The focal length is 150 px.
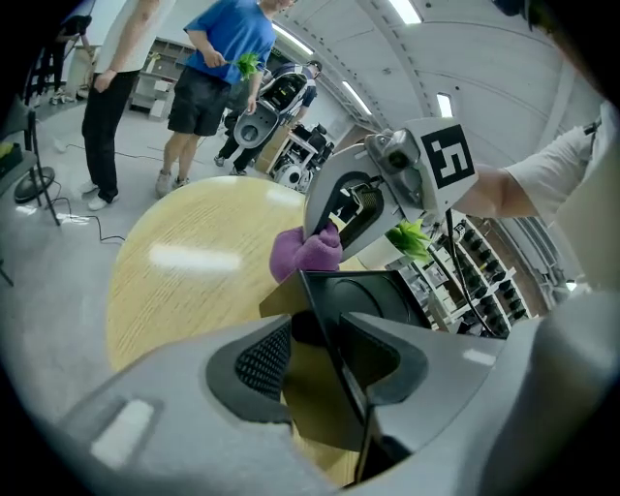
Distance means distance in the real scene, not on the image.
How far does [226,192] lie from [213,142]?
2736mm

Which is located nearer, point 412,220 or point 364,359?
point 364,359

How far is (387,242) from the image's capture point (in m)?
0.33

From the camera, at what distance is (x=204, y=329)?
111mm

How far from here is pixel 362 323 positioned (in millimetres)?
84

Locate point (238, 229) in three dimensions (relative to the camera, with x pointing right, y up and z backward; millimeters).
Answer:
(-114, 25, -216)

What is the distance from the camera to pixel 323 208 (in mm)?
143

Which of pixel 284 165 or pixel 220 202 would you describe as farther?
pixel 284 165

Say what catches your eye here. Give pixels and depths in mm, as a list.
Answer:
- cloth (304, 251): 137 mm

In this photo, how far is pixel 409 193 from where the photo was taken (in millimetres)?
140

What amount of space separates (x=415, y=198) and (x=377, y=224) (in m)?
0.06

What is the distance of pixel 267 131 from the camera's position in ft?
4.23

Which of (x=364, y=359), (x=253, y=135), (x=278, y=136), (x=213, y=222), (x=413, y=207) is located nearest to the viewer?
(x=364, y=359)

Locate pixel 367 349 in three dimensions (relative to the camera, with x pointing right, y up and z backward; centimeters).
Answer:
(3.3, -6.2, -7.3)

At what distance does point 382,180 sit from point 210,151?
8.309ft

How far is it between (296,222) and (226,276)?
20.9cm

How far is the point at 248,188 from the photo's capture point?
30.0cm

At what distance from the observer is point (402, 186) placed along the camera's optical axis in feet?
0.46
